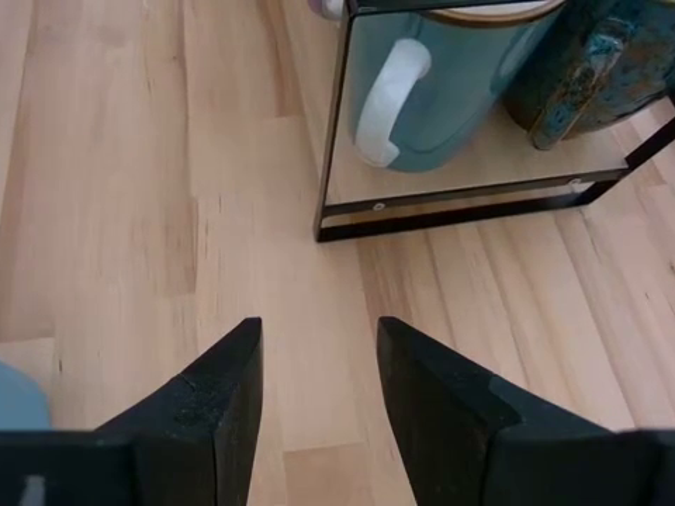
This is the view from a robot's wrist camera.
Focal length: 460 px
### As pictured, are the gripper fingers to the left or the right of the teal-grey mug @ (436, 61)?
Left.

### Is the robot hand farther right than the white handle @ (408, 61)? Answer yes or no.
No.

